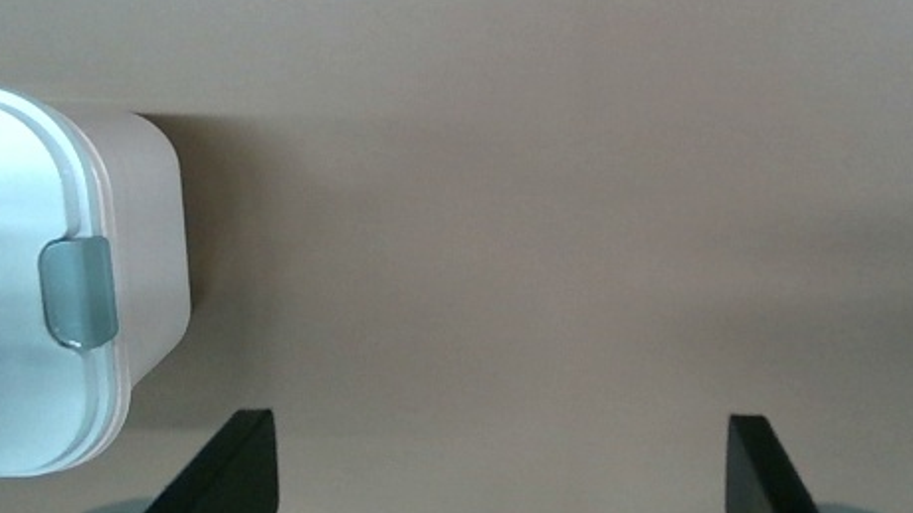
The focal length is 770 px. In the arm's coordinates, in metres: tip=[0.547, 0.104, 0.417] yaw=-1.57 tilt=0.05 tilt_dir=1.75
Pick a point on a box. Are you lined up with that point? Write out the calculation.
Box: pixel (2, 272)
Spot straight below the gripper: (567, 166)
Error right in the picture ≈ -0.314 m
Error up in the picture ≈ -0.035 m
Picture right, in the arm's axes = (cos(yaw), sin(yaw)) = (cos(-1.57), sin(-1.57)) = (0.001, -1.000)
Picture up, in the arm's axes = (-sin(yaw), cos(yaw)) = (1.000, 0.001)
Move = error right · picture right + error up · picture up = -0.314 · (0.001, -1.000) + (-0.035) · (1.000, 0.001) = (-0.035, 0.314) m
Goal = tip + move = (0.547, 0.104) + (-0.035, 0.314) = (0.512, 0.418) m
Distance to move = √((-0.035)² + 0.314²) = 0.316 m
Lined up (within 0.02 m)? 0.316 ≥ 0.02, so no
